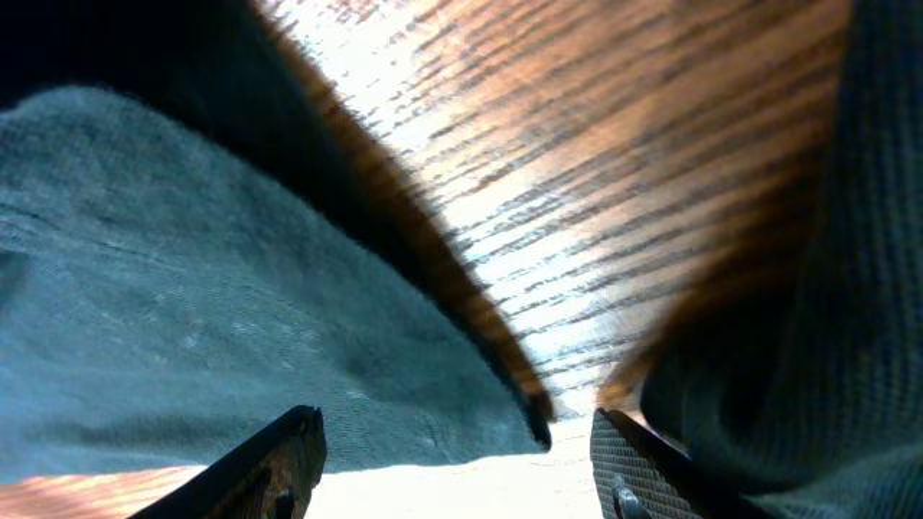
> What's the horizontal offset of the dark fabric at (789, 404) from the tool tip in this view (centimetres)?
4.5 to the right
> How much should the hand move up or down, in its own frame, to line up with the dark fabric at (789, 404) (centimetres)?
2.8 up
